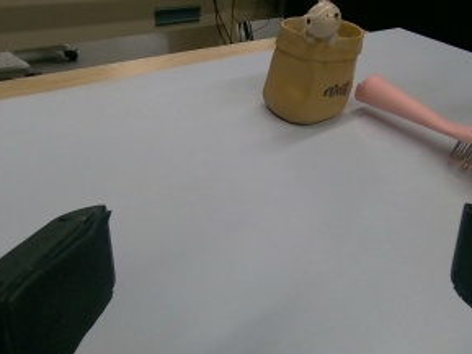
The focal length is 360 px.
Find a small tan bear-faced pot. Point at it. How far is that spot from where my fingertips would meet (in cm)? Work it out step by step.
Where the fingertips would meet: pixel (275, 219), depth ≈ 11.4 cm
Small tan bear-faced pot: pixel (309, 85), depth ≈ 30.5 cm
Forward = object depth - fingertip depth = 30.5 - 11.4 = 19.1 cm
Right of the fingertips ≈ 4.6 cm
Down from the fingertips ≈ -10.2 cm
Distance = √(forward² + right² + down²) = √(19.1² + 4.6² + (-10.2)²) = 22.1 cm
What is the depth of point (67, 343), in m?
0.067
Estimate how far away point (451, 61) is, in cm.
52.1
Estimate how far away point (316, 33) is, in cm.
27.3
